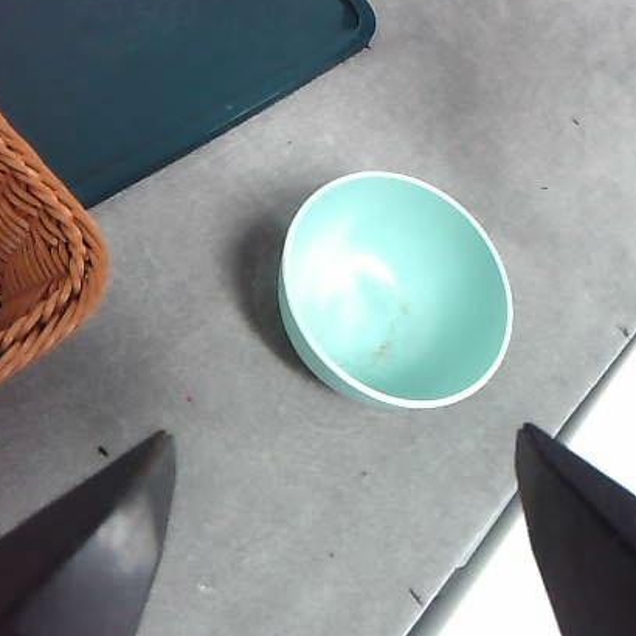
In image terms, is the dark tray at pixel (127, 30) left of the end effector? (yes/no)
yes
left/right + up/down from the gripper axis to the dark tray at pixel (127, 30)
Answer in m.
0.123 m to the left, 0.063 m up
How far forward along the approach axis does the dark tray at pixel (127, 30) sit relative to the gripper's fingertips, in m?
0.309 m
